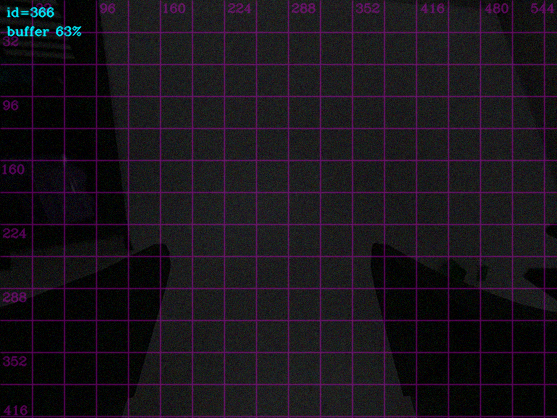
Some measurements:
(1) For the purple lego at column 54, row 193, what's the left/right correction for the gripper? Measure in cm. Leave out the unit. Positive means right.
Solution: -12.8
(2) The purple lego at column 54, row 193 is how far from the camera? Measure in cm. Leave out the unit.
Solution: 20.0
